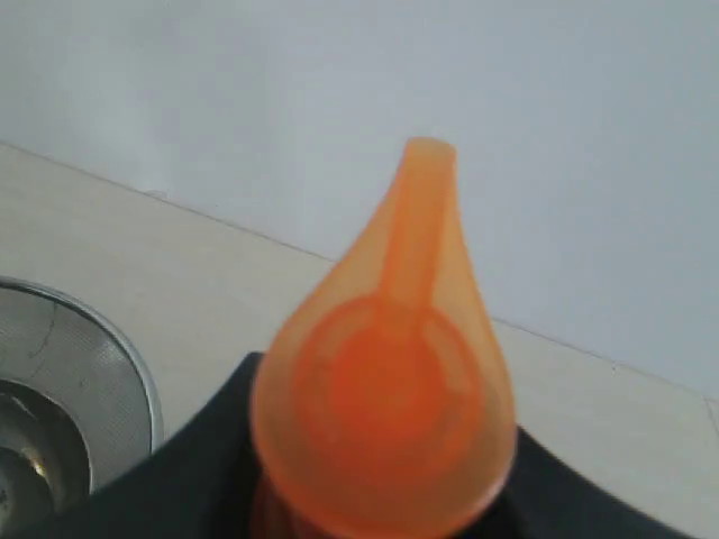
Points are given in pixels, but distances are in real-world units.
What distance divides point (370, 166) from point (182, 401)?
0.24 metres

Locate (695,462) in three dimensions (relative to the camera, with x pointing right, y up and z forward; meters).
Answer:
(0.317, -0.206, 0.523)

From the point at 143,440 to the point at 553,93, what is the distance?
34.7 centimetres

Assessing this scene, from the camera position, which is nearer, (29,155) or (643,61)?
(643,61)

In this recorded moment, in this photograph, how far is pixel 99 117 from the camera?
1.609 feet

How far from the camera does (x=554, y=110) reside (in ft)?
1.33

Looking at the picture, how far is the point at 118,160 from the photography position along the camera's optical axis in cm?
51.9

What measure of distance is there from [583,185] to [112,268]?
39.7 cm

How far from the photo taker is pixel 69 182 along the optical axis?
53.4 cm

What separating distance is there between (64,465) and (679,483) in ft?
1.62

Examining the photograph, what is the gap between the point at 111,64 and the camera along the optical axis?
45.3 cm

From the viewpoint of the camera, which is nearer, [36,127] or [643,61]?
[643,61]

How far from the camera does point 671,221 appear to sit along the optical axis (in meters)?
0.45

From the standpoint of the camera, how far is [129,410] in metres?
0.32

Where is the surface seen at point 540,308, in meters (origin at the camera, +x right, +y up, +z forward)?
(0.180, -0.064, 0.545)

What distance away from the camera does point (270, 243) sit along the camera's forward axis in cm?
55.8

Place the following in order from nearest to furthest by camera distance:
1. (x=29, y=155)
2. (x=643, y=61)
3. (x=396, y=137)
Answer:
(x=643, y=61), (x=396, y=137), (x=29, y=155)

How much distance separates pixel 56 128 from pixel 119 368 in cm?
28.3

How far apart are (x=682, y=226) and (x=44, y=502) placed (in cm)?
48.4

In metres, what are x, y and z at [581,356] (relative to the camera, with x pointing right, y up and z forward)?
(0.232, -0.118, 0.579)

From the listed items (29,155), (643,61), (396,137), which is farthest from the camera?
(29,155)

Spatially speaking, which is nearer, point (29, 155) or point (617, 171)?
point (617, 171)

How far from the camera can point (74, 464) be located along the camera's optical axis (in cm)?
31.5
